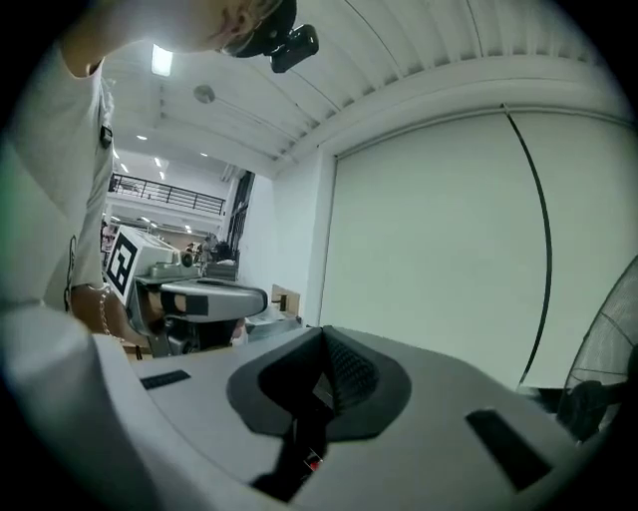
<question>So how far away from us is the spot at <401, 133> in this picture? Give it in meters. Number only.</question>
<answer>0.979</answer>
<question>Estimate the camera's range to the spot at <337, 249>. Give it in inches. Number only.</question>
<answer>55.9</answer>
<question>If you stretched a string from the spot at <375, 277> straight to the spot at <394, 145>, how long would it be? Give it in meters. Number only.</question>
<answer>1.127</answer>
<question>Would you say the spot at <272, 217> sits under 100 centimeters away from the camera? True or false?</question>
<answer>False.</answer>
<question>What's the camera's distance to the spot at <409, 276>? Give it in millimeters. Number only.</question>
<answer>933</answer>
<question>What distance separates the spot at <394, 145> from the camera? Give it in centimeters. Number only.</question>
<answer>104.6</answer>
